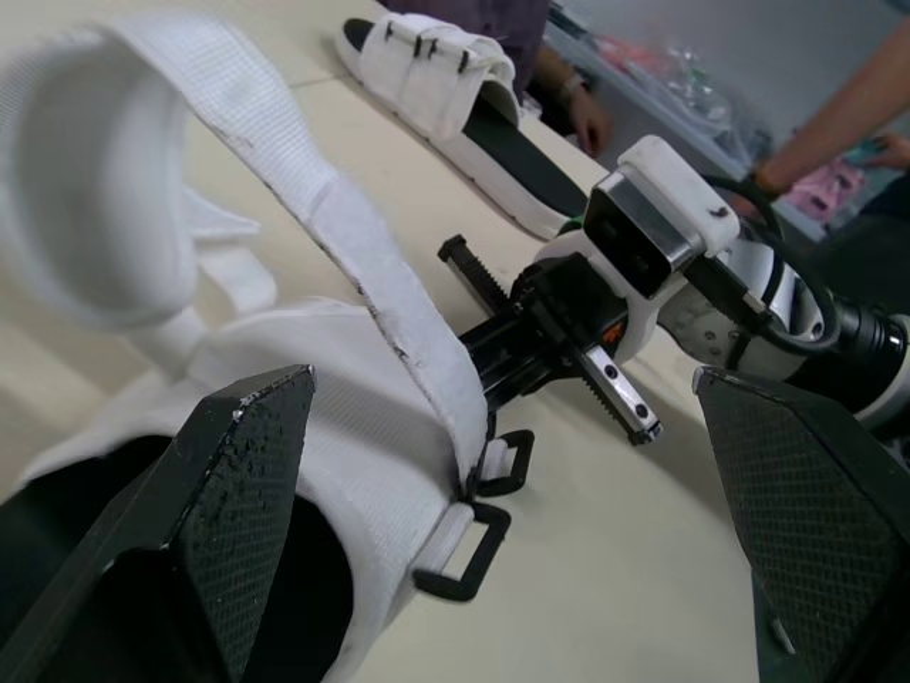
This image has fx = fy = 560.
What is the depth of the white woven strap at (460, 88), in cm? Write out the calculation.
Physical size ≈ 13.3 cm
Edge pixels: (361, 51), (517, 109)
Size in the image = √((517 - 361)² + (109 - 51)²) = 166 px
Depth = focal length × physical size / size in the image = 560 × 13.3 / 166 = 44.9 cm
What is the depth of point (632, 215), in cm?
19.3
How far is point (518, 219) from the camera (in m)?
0.419
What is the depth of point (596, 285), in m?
0.230
